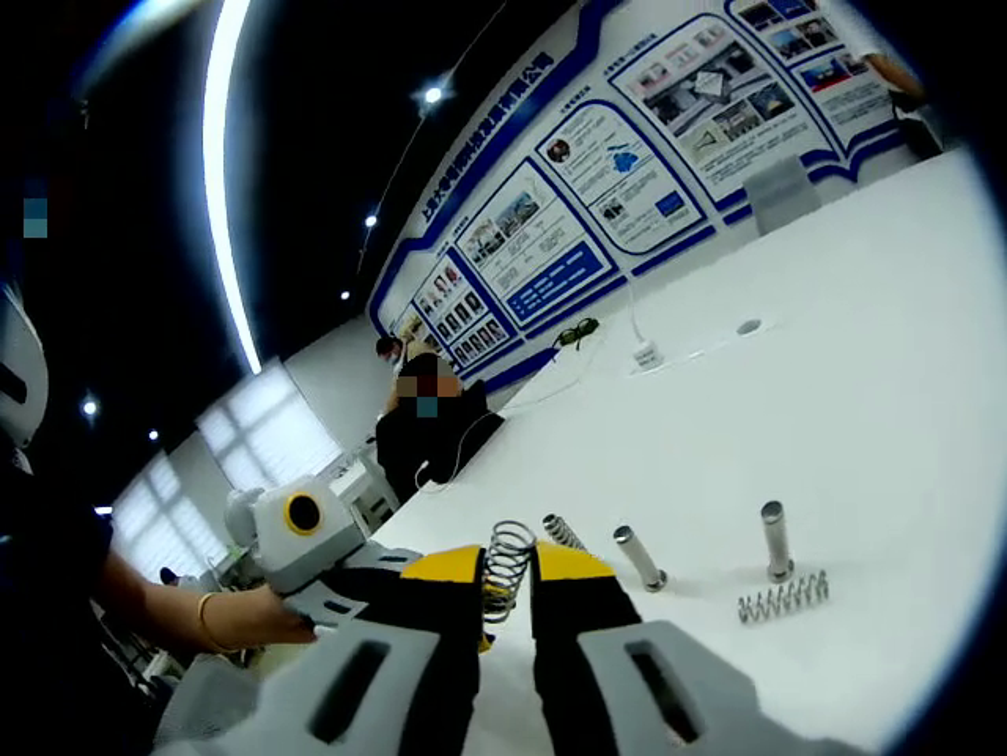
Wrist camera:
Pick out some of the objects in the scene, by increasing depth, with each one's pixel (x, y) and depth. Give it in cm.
1. silver metal pin: [653, 578]; 17.2 cm
2. white power adapter: [645, 355]; 48.0 cm
3. black glasses: [587, 326]; 107.3 cm
4. blue white wall poster: [636, 200]; 178.2 cm
5. blue white wall poster: [526, 244]; 249.7 cm
6. blue white wall poster: [460, 318]; 352.6 cm

